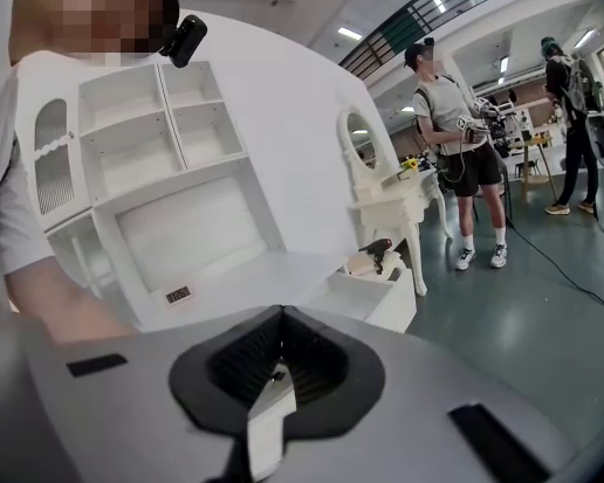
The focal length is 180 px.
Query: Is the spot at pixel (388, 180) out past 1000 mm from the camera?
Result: Yes.
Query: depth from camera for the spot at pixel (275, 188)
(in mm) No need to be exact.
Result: 1051
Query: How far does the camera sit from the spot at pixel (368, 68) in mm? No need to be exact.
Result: 2644
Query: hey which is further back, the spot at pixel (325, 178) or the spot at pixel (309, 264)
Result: spot at pixel (325, 178)
